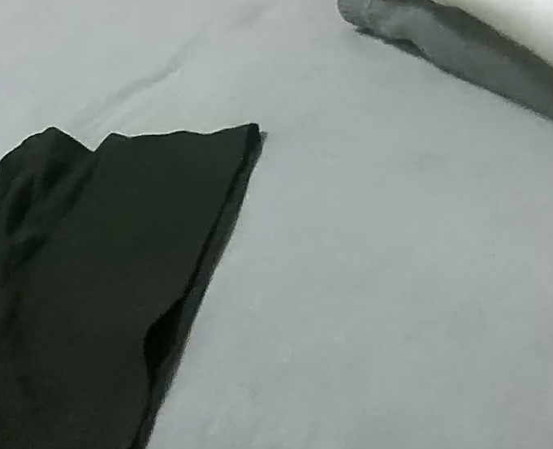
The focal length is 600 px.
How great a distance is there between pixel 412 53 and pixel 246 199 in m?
0.121

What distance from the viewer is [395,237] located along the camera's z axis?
0.747 feet

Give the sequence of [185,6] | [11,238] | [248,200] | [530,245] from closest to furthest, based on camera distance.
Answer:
[530,245]
[248,200]
[11,238]
[185,6]

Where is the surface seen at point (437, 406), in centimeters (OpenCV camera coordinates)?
(5.1, 5.4, 17.7)

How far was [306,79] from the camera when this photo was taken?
1.047ft

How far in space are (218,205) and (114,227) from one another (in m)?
0.056

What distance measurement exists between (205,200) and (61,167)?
0.116 m

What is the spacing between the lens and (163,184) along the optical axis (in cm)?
29.1

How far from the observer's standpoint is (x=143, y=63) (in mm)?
407

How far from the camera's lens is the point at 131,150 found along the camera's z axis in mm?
321

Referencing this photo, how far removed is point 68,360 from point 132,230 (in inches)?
2.76

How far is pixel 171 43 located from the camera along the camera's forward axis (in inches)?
16.22

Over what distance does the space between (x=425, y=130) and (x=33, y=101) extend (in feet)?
1.040

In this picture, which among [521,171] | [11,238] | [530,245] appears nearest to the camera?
[530,245]

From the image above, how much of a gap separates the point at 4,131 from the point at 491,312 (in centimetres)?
38.2

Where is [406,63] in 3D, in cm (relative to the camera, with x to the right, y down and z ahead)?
(6.7, -8.5, 30.1)

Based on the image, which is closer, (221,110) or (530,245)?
(530,245)

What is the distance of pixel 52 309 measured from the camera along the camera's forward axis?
0.862ft

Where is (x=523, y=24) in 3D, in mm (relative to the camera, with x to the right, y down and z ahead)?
(93, -79, 208)

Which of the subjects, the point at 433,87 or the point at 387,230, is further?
the point at 433,87

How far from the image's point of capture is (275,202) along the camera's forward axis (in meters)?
0.263

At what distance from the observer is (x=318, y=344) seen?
0.679ft

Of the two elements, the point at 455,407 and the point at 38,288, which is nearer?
the point at 455,407
